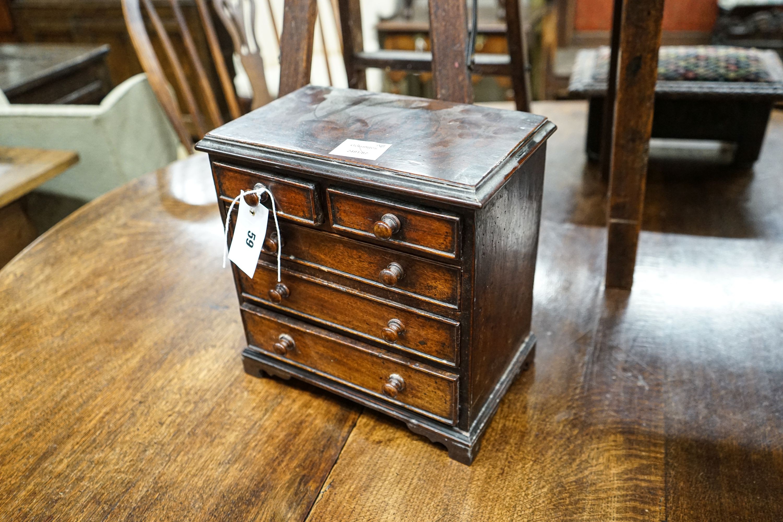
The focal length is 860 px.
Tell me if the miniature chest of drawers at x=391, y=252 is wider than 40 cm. No.
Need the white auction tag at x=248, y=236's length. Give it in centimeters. 5.5 cm.
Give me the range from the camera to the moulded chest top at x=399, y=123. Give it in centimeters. 67.7 cm.
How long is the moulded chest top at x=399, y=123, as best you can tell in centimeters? 24.1 cm.
